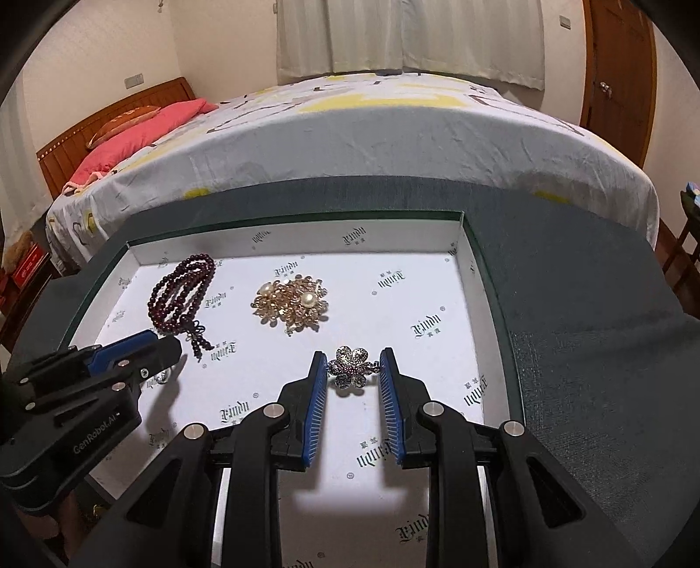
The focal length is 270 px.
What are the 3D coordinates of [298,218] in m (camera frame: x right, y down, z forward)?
(-0.039, -0.053, 0.182)

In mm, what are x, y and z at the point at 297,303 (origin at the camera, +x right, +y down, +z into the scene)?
(-34, 6, 158)

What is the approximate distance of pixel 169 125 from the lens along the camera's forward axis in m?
0.869

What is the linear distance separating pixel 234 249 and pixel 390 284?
0.128 metres

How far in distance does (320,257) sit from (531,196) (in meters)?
0.278

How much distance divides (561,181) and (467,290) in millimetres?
282

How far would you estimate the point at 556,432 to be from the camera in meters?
0.095

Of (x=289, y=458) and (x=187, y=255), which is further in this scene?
(x=187, y=255)

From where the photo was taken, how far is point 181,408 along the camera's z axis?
0.124 m

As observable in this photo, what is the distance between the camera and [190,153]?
1.187 ft

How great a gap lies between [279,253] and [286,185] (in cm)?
17.2

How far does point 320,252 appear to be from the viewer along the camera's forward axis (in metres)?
0.197

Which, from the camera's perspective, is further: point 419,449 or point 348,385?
point 348,385

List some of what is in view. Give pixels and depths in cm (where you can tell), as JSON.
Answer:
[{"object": "shallow white box", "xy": [468, 280], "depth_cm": 15.2}, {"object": "bed", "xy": [394, 131], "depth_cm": 29.0}, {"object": "silver flower brooch", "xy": [352, 366], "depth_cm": 12.7}, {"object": "dark grey table", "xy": [591, 332]}]

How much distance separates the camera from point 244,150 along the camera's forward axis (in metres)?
0.342

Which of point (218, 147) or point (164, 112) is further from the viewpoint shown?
point (164, 112)

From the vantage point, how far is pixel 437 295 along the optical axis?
16.1 cm

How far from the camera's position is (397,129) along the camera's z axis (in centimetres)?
28.8
